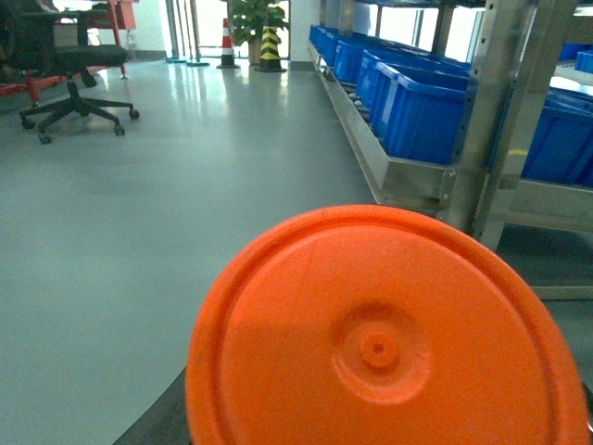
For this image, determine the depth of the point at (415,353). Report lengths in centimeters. About 7.4cm
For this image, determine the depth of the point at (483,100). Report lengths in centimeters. About 67.0cm
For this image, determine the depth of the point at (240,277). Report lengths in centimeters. About 7.8cm
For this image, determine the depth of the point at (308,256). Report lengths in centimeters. About 7.8cm
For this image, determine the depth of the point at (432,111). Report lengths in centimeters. About 77.3cm
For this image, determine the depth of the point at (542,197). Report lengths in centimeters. About 83.7cm
